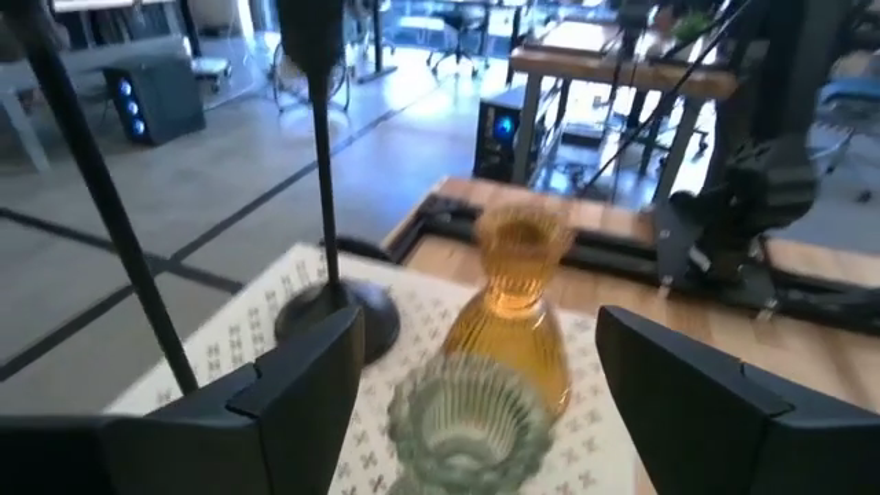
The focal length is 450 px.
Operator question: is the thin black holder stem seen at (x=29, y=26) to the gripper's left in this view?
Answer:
yes
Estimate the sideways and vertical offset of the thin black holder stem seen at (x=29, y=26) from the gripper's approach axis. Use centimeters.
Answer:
9.7 cm left, 6.8 cm up
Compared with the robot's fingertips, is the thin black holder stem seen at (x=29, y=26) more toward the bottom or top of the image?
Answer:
top
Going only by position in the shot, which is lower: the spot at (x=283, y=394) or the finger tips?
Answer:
the spot at (x=283, y=394)
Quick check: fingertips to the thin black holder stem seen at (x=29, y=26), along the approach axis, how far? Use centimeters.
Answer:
0.7 cm
